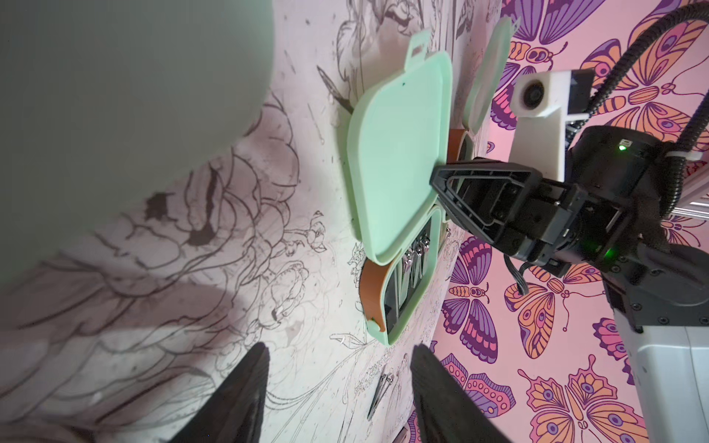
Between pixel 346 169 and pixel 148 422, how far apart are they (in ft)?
0.402

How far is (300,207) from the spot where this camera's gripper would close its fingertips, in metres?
0.062

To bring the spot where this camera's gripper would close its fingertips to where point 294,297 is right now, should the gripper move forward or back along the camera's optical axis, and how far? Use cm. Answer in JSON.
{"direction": "forward", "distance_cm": 3.1}

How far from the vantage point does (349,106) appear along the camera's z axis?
0.412ft

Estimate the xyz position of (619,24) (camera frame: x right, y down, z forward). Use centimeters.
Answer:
(39.0, -25.4, 34.7)

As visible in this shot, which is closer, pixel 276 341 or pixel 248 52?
pixel 248 52

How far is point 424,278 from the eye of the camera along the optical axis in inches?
11.49

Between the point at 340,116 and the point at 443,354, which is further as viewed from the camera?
the point at 443,354

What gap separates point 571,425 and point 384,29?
821mm

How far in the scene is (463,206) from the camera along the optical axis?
213 mm

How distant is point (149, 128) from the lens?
0.201 feet

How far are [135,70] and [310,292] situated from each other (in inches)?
4.37

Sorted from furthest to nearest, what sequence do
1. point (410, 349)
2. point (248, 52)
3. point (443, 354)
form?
point (443, 354) > point (410, 349) > point (248, 52)

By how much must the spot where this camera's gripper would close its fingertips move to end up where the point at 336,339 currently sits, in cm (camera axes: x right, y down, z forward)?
(-0.4, 3.1, 8.3)

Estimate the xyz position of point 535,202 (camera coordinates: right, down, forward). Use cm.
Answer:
(15.5, -1.1, 19.8)

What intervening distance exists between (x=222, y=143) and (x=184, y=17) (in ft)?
0.097

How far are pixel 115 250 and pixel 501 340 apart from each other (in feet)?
2.630

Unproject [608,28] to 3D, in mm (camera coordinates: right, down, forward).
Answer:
(382, -254, 355)

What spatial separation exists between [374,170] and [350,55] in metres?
0.056

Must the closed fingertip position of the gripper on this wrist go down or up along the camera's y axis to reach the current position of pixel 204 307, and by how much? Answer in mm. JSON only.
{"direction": "up", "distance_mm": 21}

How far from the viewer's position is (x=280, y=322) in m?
0.122

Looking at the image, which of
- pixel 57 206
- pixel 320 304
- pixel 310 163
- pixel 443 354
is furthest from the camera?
pixel 443 354

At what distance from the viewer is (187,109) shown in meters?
0.067

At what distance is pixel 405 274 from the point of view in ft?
0.752

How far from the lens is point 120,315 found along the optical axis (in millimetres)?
66

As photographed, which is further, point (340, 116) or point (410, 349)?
point (410, 349)

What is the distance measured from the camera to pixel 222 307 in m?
0.093
